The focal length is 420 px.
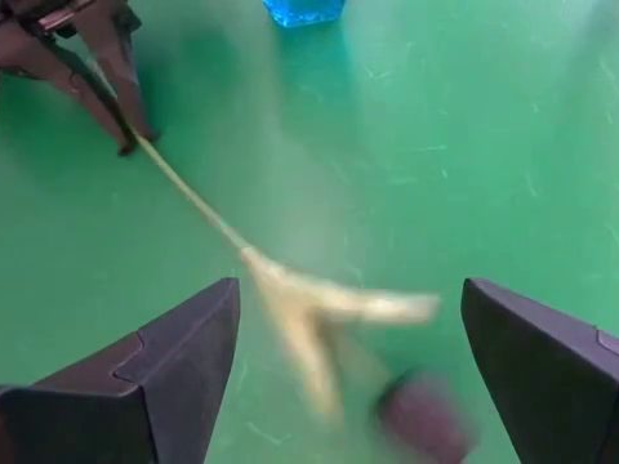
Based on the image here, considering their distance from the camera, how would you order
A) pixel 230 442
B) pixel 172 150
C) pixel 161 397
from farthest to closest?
pixel 172 150 > pixel 230 442 > pixel 161 397

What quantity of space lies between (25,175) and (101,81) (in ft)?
0.261

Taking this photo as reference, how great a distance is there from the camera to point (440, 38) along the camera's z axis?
0.272 metres

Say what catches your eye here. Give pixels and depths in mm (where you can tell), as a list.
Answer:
- blue vase [303, 10]
- pale flower [324, 309]: 234 mm
- dark blob [419, 413]: 212 mm

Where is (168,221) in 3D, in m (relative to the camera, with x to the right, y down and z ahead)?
(-0.086, -0.007, 0.257)

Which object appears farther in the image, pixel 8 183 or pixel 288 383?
pixel 8 183

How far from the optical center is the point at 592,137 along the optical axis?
24.4 centimetres

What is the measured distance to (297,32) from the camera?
0.933ft

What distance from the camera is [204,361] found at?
0.082m

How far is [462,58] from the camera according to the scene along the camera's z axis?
0.266m

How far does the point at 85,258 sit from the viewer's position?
0.257m

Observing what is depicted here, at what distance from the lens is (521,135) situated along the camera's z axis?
0.815 ft

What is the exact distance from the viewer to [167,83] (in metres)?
0.284

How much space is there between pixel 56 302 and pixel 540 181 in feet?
0.969

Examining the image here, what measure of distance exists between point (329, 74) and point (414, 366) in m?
0.188

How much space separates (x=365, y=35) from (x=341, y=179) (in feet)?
0.347

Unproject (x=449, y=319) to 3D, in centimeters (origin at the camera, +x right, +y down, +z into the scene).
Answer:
(7.6, 4.7, 22.5)

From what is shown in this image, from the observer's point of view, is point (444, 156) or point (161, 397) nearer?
point (161, 397)
